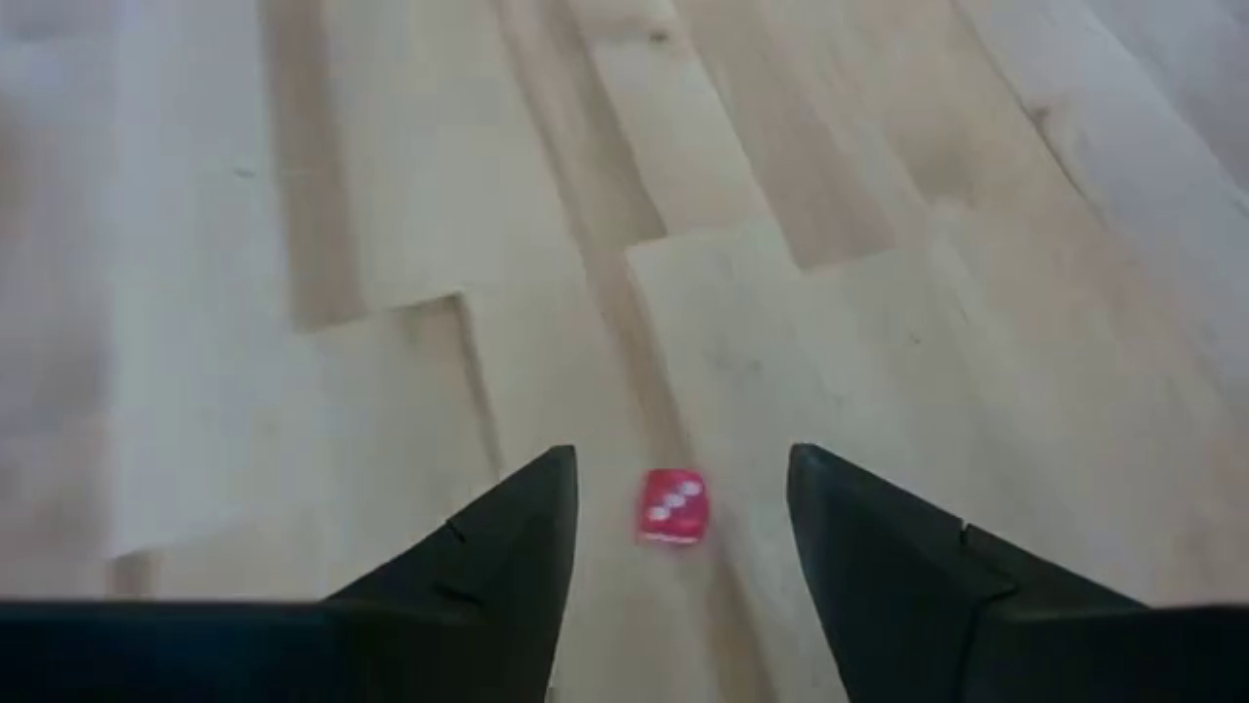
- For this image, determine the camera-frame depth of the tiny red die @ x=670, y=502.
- 13.1 centimetres.
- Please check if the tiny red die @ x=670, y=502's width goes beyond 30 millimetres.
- No.
